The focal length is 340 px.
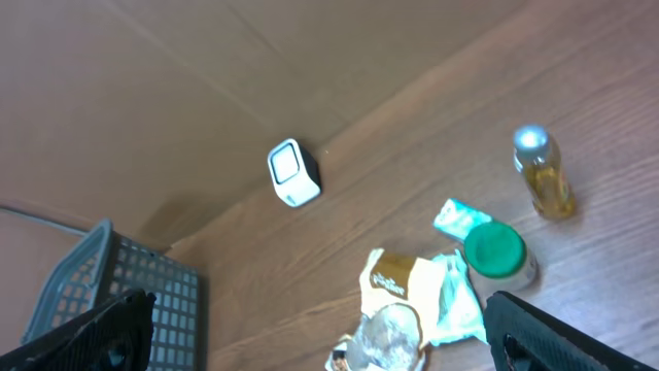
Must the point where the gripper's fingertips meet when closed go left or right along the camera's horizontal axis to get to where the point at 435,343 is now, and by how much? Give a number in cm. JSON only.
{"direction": "right", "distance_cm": 14.2}

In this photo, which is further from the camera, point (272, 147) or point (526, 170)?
point (272, 147)

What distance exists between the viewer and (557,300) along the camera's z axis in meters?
0.40

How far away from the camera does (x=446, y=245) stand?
51.5cm

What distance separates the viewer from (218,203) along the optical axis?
95.6cm

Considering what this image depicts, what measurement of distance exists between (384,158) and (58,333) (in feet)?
2.09

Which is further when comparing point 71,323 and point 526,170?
point 526,170

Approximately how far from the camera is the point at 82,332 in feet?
0.23

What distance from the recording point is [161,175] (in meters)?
0.84

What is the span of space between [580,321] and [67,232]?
1224 mm

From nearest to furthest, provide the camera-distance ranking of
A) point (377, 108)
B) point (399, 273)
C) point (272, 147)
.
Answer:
point (399, 273), point (377, 108), point (272, 147)

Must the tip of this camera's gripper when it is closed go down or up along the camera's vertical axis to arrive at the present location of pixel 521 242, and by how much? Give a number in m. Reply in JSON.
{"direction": "down", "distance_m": 0.031}

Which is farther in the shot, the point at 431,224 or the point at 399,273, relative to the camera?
the point at 431,224

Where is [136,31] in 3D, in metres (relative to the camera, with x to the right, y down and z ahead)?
(-0.328, -0.263, 0.571)

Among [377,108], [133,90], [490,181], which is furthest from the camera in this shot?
[377,108]

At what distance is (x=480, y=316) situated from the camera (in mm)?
420

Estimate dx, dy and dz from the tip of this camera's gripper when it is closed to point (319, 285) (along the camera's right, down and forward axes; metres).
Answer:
(-0.013, 0.158, 0.538)

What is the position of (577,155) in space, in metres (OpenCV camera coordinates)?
(0.344, -0.040, 0.455)

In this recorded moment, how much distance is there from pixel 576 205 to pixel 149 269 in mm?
784

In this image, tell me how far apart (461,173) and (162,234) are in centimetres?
90.3

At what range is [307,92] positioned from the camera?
70.7 cm

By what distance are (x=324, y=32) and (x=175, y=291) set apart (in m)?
0.63

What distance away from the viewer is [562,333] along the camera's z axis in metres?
0.07

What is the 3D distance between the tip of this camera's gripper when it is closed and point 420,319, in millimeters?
402

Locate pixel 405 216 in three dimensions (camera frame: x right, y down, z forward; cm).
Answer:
(13.7, 5.7, 58.4)

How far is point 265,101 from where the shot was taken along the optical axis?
711mm

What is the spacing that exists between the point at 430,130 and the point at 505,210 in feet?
0.70
